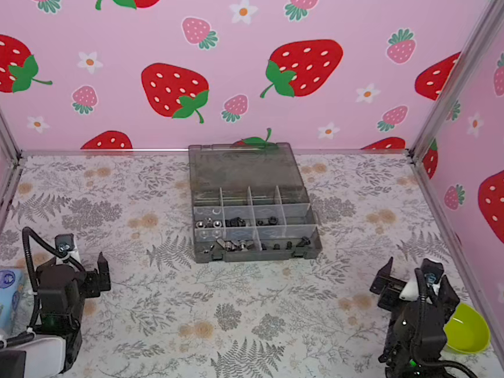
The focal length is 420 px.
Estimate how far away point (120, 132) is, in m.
1.225
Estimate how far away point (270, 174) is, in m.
1.184
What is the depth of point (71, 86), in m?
1.104
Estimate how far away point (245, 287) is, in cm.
96.5
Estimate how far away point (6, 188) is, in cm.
121.0
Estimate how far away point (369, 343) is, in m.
0.886
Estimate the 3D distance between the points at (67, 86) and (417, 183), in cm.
98.2
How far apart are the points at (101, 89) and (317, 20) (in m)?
0.557
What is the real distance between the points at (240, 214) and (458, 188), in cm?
56.4
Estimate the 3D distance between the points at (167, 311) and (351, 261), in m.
0.450
